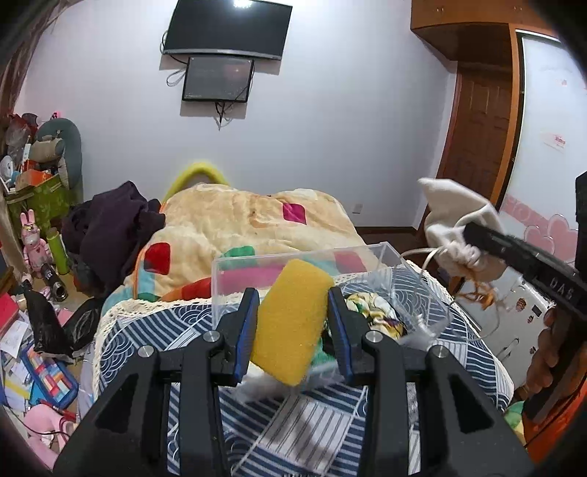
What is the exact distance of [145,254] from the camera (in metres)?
0.507

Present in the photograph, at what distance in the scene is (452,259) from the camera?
0.456 feet

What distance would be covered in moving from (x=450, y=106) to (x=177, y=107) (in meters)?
2.440

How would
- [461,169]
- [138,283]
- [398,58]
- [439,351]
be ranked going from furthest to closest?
[461,169]
[398,58]
[138,283]
[439,351]

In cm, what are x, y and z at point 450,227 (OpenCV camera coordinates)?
(13.3, -0.9, 15.8)

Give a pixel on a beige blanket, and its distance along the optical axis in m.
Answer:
(235,228), 0.656 m

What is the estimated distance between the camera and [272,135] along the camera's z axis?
137.9 centimetres

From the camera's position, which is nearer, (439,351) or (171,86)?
(439,351)

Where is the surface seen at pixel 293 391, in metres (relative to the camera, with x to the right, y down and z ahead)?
(0.000, 0.158, 0.193)

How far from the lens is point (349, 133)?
1537 millimetres

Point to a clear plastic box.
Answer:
(386,269)

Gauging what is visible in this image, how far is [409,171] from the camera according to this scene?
75.84 inches

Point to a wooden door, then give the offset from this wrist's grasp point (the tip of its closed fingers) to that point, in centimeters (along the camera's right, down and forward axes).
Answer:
[473,143], offset (166.7, -90.7, 132.6)

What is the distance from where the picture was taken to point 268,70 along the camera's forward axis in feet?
3.706

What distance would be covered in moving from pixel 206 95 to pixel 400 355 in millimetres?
1411

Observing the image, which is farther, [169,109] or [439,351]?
[169,109]

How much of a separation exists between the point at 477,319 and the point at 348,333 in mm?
1687

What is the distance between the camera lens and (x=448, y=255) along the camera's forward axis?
140 millimetres

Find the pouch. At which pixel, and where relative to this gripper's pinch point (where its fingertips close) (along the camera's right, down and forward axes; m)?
[455,224], offset (0.136, -0.046, 0.023)

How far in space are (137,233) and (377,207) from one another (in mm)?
1946

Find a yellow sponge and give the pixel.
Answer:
(290,323)

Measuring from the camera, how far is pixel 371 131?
158.3 cm
